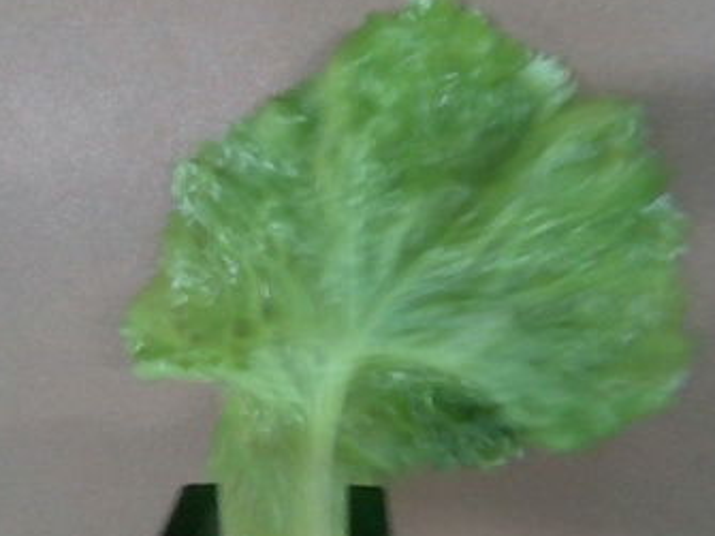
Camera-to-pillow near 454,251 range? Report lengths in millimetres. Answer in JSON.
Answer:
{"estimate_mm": null}
Guess how far the lettuce near 421,257 is from the lens. Report lengths in millimetres. Answer in JSON.
Answer:
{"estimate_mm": 171}
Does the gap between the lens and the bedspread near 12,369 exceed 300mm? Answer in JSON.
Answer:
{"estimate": null}
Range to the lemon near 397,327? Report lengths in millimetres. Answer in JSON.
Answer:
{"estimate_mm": null}
